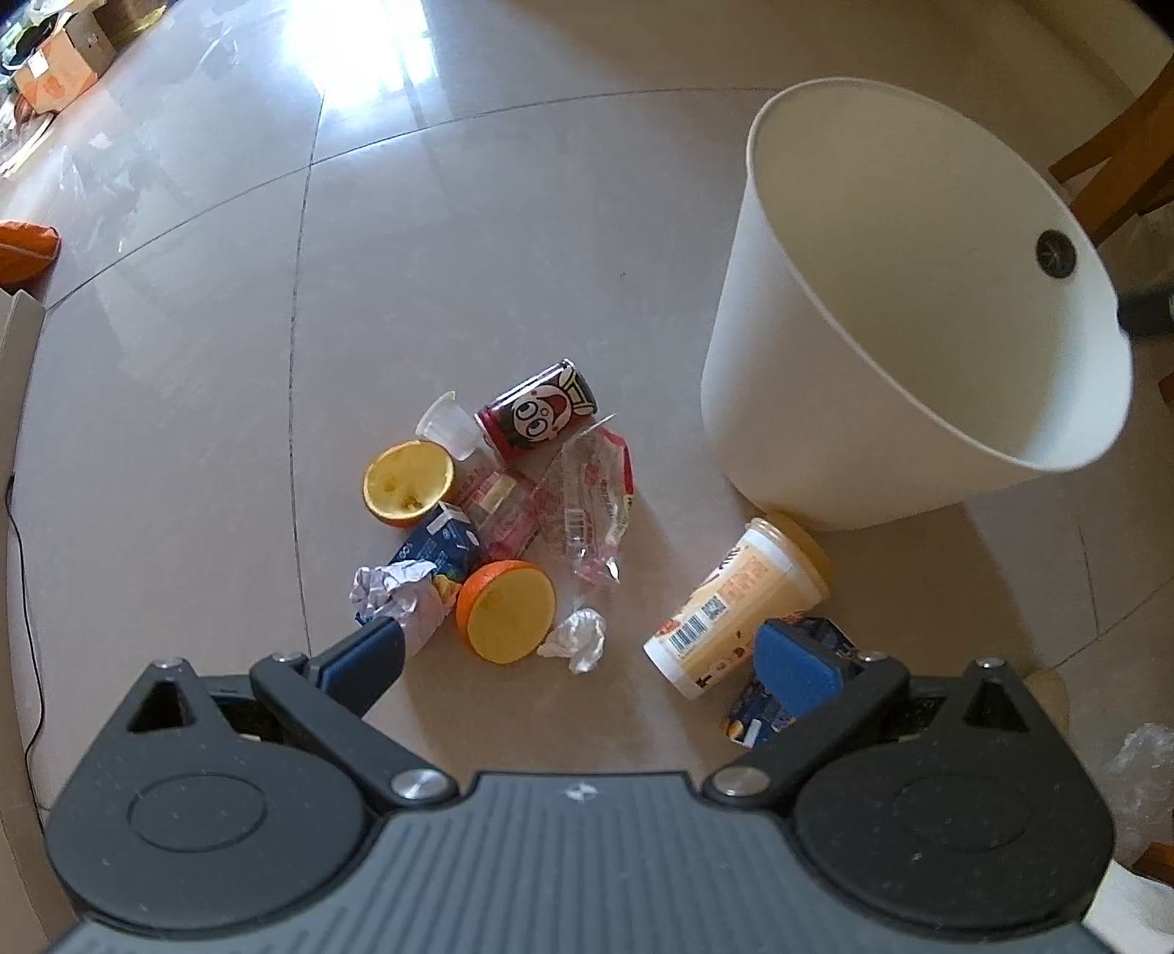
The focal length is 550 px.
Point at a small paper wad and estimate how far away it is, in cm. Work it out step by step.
Pixel: (579, 638)
Edge pixels: (565, 659), (601, 615)
Size in pixels = √((601 - 565)² + (659 - 615)²) = 57 px
True size ≈ 4.2 cm
Depth = focal length · true size / size in pixels = 550 · 4.2 / 57 = 40.5 cm
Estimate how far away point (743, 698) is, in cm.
37.2
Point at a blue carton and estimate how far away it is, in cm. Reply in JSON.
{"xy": [434, 547], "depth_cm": 38.2}
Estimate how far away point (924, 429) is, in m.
0.172
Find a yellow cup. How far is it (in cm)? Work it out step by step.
Pixel: (737, 605)
Edge pixels: (661, 673), (811, 540)
Size in pixels = √((811 - 661)² + (673 - 540)²) = 200 px
True size ≈ 13.3 cm
Depth = focal length · true size / size in pixels = 550 · 13.3 / 200 = 36.6 cm
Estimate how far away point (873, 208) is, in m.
0.312
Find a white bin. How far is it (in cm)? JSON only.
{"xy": [924, 309], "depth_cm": 36.2}
